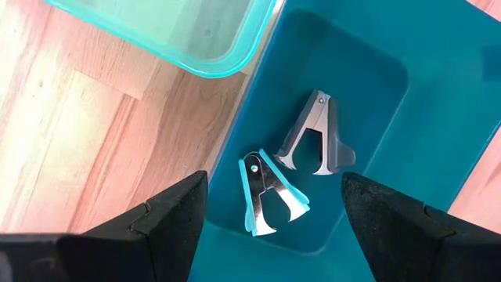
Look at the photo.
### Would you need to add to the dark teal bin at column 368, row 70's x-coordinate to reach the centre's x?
No.

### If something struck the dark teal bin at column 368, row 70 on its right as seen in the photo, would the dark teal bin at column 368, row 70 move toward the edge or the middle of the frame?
The middle.

